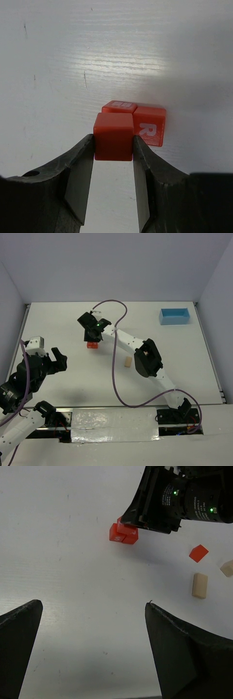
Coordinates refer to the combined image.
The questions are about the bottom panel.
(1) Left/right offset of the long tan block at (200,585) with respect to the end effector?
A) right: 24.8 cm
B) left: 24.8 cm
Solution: A) right: 24.8 cm
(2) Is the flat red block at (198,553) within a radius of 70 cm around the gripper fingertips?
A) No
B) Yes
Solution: B) Yes
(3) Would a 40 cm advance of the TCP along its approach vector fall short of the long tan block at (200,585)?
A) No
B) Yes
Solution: A) No
